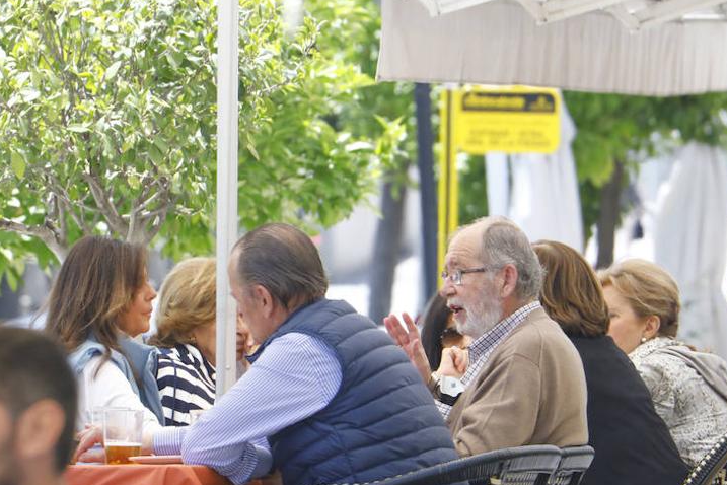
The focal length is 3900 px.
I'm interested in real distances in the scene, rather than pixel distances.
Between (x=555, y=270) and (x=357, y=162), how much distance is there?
33.8 ft

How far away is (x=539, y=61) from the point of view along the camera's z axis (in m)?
19.3

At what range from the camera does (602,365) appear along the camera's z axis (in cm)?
1297

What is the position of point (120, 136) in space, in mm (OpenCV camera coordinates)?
(-929, -404, 14878)

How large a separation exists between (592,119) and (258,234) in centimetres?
2663

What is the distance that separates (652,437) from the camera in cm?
1295

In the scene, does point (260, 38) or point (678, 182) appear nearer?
point (260, 38)

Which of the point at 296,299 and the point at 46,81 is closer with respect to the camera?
the point at 296,299

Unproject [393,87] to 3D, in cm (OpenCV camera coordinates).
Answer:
(30, -151, 3807)

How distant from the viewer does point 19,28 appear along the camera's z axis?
51.4 ft

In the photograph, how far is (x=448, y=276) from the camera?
12.6m

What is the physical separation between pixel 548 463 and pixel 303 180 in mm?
12592

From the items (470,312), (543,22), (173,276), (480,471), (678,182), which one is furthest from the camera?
(678,182)

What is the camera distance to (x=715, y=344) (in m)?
35.2

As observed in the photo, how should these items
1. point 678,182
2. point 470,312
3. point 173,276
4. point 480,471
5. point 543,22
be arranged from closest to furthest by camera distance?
point 480,471 < point 470,312 < point 173,276 < point 543,22 < point 678,182

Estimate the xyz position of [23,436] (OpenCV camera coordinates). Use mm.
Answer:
(-460, 263, 5276)

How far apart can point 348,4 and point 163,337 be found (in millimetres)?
13169

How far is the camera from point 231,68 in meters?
13.6

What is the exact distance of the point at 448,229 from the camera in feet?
88.4

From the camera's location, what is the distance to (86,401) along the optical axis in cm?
1229

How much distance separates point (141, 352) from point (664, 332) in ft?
10.0

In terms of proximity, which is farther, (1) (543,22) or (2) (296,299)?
(1) (543,22)

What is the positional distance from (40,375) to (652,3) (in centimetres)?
1485
